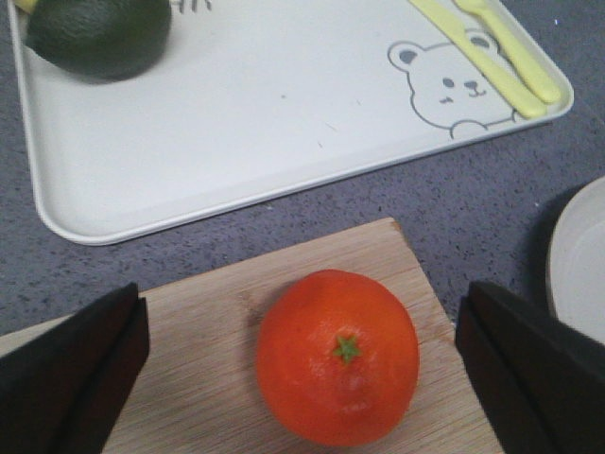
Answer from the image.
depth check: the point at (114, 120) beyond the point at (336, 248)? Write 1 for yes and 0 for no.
1

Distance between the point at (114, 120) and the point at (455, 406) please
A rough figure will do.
256 millimetres.

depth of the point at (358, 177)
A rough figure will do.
305 millimetres.

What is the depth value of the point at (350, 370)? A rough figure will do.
177 millimetres.

